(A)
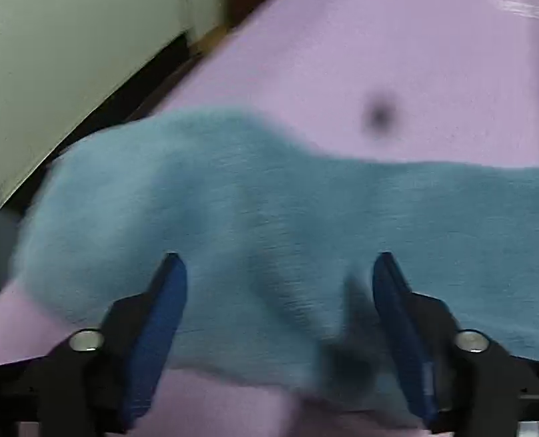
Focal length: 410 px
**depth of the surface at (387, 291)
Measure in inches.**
Roughly 4.1 inches from the viewpoint.

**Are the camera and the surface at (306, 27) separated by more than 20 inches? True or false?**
False

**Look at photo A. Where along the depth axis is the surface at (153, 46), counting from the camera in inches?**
Maybe 45.0 inches.

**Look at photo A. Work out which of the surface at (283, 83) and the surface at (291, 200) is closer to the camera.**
Closer: the surface at (291, 200)

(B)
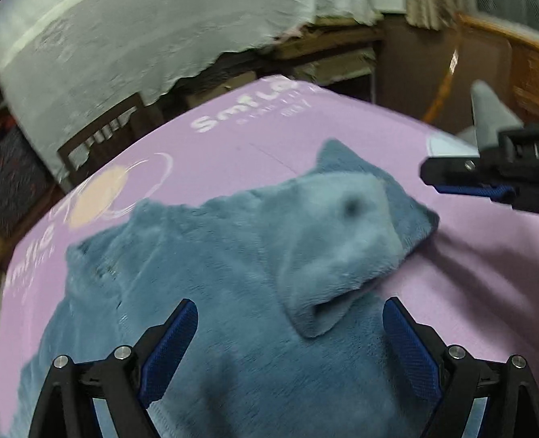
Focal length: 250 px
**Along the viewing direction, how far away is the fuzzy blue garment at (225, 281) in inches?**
Maybe 6.3 inches.

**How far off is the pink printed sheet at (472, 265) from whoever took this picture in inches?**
About 5.4 inches from the camera.

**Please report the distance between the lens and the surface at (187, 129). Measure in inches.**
The surface at (187, 129) sits about 17.4 inches away.

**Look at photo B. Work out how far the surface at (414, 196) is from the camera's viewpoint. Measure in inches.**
About 7.8 inches from the camera.

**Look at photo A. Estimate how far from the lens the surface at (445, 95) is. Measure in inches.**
About 8.3 inches from the camera.

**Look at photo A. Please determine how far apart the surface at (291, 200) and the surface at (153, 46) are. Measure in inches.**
That's roughly 46.5 inches.

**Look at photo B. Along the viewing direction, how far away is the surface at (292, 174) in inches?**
It's roughly 10.4 inches from the lens.

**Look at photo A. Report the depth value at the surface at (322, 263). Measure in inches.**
It's about 5.4 inches away.

